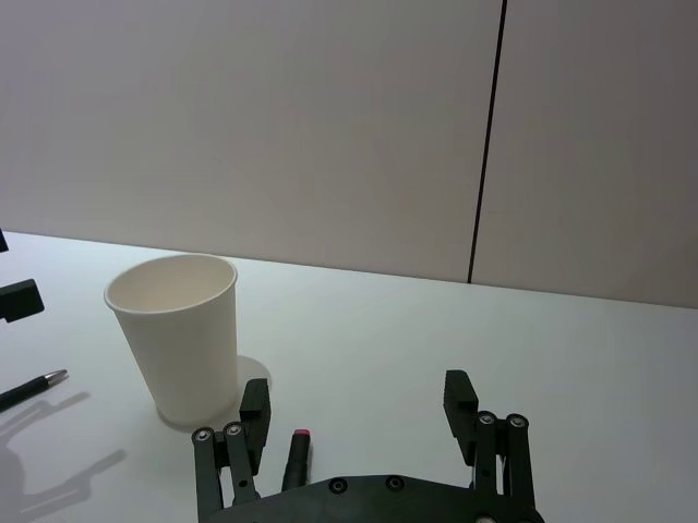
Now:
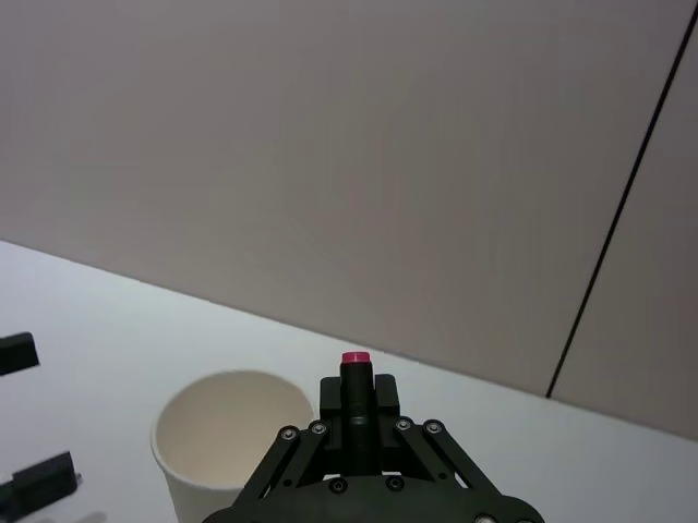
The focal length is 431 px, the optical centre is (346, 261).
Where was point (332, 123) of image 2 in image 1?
[249, 63]
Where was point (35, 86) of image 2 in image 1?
out of view
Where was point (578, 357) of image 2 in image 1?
[485, 242]
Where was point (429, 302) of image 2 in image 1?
[356, 213]
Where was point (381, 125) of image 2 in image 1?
[289, 59]
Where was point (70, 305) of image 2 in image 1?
[46, 261]
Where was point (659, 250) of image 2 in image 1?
[528, 133]
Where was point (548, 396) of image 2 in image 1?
[468, 282]
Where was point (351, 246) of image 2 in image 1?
[284, 174]
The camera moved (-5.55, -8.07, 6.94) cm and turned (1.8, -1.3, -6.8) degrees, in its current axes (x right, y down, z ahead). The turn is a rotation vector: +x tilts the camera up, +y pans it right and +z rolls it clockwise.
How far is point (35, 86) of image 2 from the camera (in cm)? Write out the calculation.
Same point in image 1: out of view, so can't triangulate
Depth ~ 49.2 cm
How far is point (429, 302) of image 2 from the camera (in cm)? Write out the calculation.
Same point in image 1: (356, 213)
Lens distortion: small
Corrected for the turn = (356, 213) rotated by (-1.8, 1.3, 6.8) degrees = (371, 229)
Parallax in y = 229 - 302 = -73 px
Pixels from centre = 229 - 261 = -32 px
Depth = (focal length * move down - pixels from centre * move ahead) / parallax = (431 * (-8.07) - (-32) * 6.94) / (-73) = (-3478.17 - (-222.08)) / (-73) = -3256.09 / (-73) = 44.6 cm
